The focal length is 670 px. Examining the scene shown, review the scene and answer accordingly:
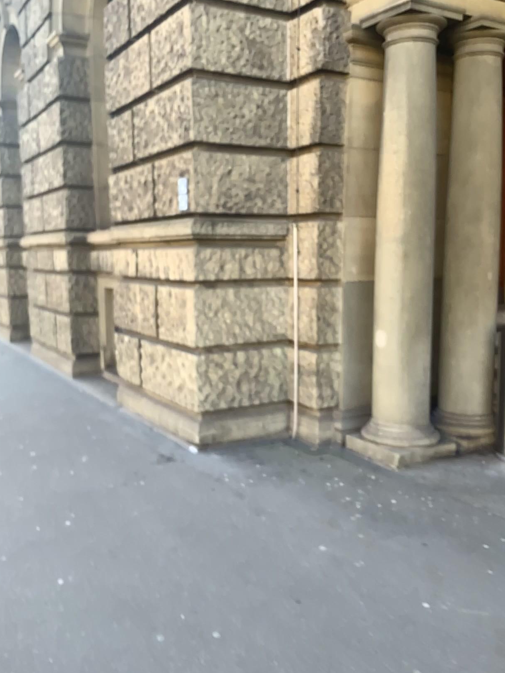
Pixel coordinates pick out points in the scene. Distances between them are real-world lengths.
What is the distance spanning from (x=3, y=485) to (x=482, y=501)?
9.78ft

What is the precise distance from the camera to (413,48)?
4568mm

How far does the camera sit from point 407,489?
14.0ft

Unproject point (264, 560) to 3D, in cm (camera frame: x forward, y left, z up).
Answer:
(332, -6, -111)

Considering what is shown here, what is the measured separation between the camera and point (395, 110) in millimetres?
4605

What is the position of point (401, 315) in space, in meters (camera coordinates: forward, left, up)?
(4.73, -1.05, 0.15)

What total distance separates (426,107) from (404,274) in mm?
1179

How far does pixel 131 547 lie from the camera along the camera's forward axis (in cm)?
344

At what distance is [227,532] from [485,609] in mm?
1369

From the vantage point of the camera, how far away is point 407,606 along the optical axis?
2898 mm

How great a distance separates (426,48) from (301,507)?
320cm

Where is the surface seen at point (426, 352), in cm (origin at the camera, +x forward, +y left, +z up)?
(497, -128, -12)

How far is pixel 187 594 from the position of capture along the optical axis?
2.99 metres

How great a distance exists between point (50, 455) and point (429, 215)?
324cm

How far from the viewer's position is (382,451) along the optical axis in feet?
15.4

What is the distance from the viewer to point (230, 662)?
251 centimetres

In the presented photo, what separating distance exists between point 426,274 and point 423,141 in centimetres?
93

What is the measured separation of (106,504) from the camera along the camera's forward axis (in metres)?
4.00
